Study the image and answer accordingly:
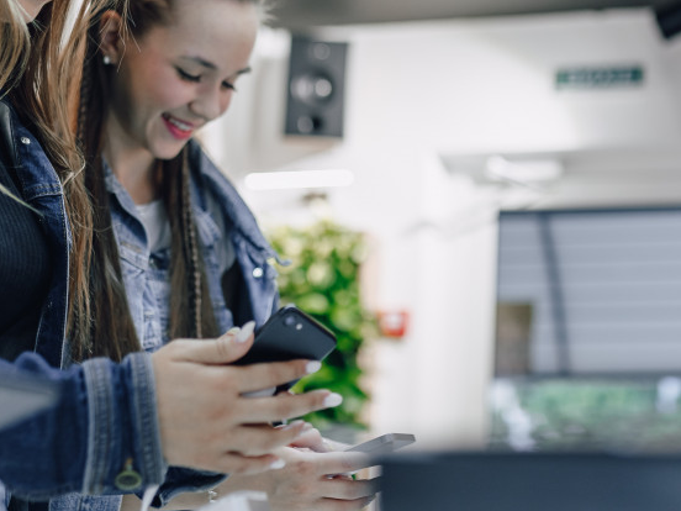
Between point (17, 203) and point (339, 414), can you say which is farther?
point (339, 414)

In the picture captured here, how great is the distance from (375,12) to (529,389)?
66.0 inches

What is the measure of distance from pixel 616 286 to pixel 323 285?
3.94 ft

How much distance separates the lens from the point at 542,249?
5.00m

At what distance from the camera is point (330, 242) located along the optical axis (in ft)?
15.4

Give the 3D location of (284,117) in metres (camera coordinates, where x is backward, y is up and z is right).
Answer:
(-4.92, 0.58, -0.23)

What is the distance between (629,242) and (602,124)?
0.53 meters

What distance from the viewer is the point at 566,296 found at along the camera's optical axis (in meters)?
4.88

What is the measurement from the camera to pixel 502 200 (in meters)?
5.06

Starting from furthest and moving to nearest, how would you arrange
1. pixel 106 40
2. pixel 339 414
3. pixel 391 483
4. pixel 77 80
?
1. pixel 339 414
2. pixel 106 40
3. pixel 77 80
4. pixel 391 483

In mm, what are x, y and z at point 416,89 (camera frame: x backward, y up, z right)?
(-4963, 702, 322)

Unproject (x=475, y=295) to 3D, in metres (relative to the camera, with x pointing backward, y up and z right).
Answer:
(-4.96, -0.17, 0.57)

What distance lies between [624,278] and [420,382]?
0.94 m

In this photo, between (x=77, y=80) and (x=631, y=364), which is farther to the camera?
(x=631, y=364)

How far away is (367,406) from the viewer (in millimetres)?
4684

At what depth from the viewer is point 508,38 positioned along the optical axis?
487cm

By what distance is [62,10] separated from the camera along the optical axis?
4.30 feet

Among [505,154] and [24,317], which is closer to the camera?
[24,317]

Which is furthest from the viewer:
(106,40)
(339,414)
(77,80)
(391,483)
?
(339,414)

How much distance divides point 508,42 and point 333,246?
1.14 m

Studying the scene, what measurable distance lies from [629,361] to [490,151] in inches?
40.2

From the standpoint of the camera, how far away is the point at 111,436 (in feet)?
2.41

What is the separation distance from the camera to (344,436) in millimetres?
1365
